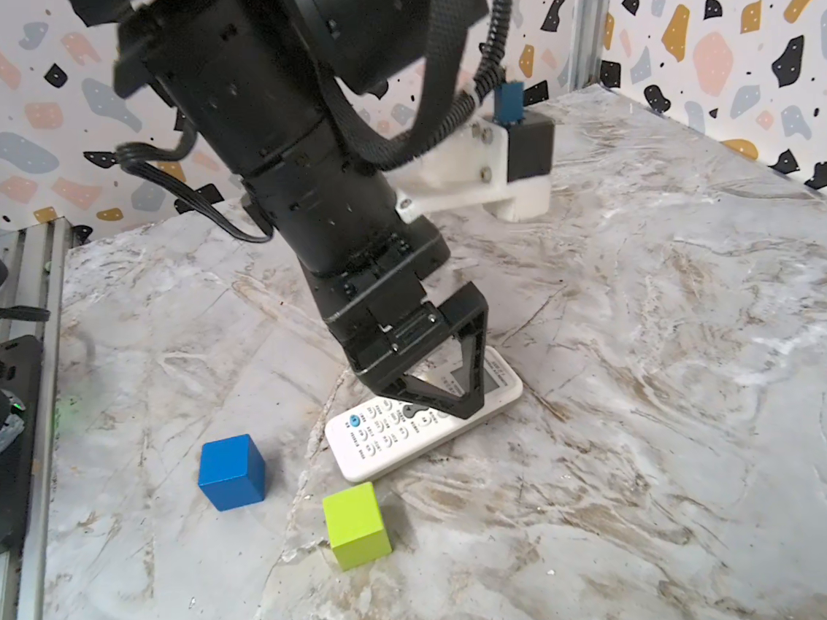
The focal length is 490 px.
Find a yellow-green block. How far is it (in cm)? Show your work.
Location: (351, 509)
Edges: (328, 534), (381, 518)
Apparent size = √((381 - 328)² + (534 - 518)²) = 55 px
Actual size ≈ 2.9 cm
Depth = focal length · actual size / apparent size = 490 · 2.9 / 55 = 25.8 cm
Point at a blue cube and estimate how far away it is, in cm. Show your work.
Location: (229, 463)
Edges: (223, 439), (239, 507)
Apparent size = √((239 - 223)² + (507 - 439)²) = 70 px
Actual size ≈ 4.1 cm
Depth = focal length · actual size / apparent size = 490 · 4.1 / 70 = 28.7 cm
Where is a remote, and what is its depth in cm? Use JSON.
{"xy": [380, 432], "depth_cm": 31.7}
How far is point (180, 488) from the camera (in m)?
0.328
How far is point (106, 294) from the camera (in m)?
0.473
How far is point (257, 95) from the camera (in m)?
0.188
